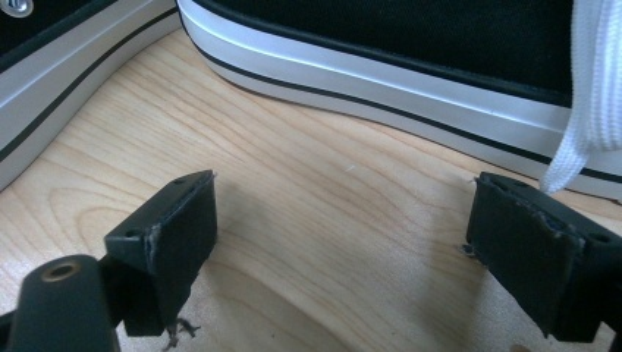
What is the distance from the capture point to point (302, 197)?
10.9 centimetres

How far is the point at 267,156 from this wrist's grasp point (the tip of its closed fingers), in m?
0.03

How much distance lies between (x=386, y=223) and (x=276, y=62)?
65 millimetres

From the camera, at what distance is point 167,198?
74 millimetres

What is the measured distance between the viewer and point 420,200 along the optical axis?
10.8cm

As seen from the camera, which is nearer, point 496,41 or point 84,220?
point 496,41

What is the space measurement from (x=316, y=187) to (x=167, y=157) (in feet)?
0.18

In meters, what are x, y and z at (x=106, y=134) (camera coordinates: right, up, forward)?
(-0.078, 0.016, 0.120)

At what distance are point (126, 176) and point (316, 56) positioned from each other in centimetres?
7.8

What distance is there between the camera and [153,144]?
11.8 centimetres

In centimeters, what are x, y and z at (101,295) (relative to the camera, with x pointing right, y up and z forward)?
(-3.4, -1.9, 5.1)

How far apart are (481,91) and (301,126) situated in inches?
2.42

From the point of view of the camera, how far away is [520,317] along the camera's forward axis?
0.09 metres

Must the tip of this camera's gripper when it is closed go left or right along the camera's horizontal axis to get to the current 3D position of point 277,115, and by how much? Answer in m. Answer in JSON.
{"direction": "left", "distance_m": 0.022}

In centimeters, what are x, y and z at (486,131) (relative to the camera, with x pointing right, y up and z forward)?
(5.6, 1.4, 10.1)

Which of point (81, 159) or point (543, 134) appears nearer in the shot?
point (543, 134)

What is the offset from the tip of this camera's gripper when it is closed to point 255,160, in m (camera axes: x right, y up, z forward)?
(-0.029, 0.012, 0.003)

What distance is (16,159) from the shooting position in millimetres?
109

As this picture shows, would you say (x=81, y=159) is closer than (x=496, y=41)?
No

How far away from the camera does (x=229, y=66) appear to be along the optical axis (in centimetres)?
11.6

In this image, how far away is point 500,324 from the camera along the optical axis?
92 millimetres

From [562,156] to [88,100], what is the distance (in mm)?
166

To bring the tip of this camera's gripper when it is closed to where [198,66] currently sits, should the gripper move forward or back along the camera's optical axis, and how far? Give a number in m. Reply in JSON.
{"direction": "forward", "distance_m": 0.024}

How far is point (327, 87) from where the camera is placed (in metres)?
0.11

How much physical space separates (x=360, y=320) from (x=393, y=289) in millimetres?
14
